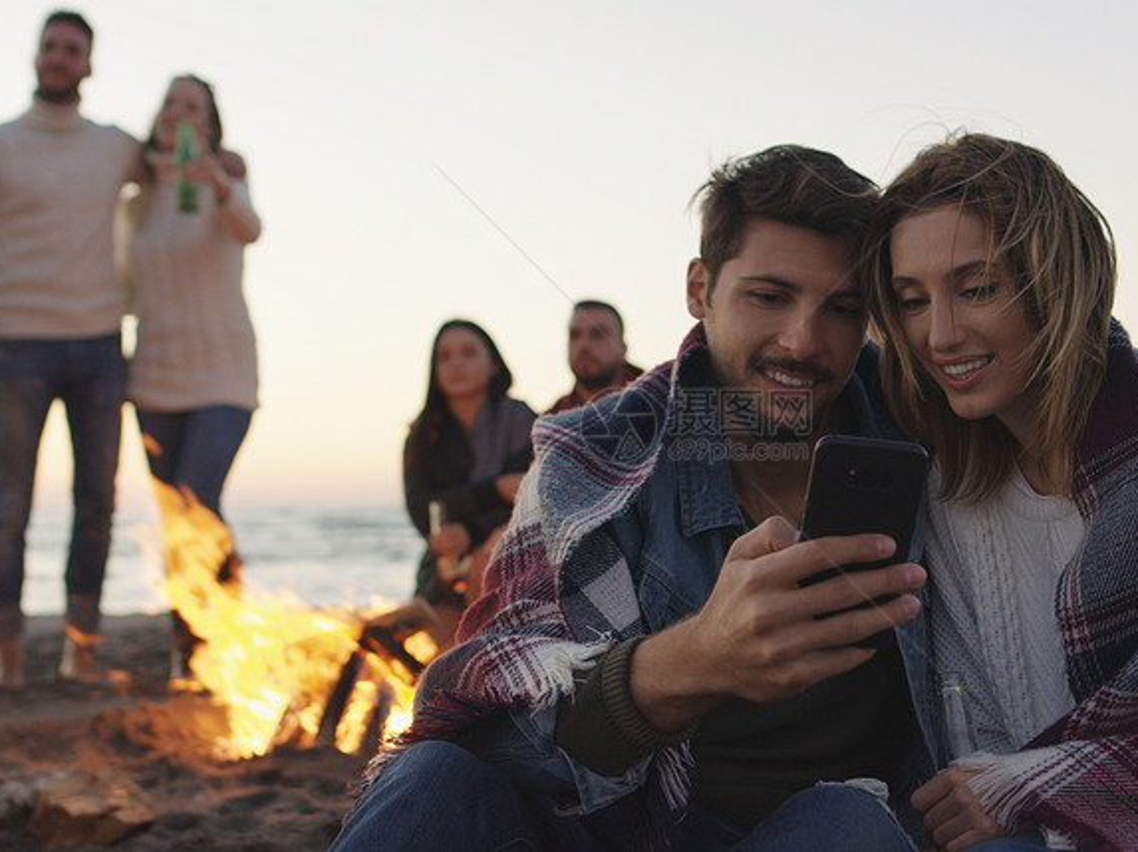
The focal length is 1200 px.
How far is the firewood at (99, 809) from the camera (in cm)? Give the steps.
Edges: (28, 821), (156, 816)
Actual size ≈ 36.9 cm
Size in pixels = √((156 − 28)² + (821 − 816)²) = 128 px
Depth = focal length × actual size / size in pixels = 1200 × 36.9 / 128 = 345.9 cm
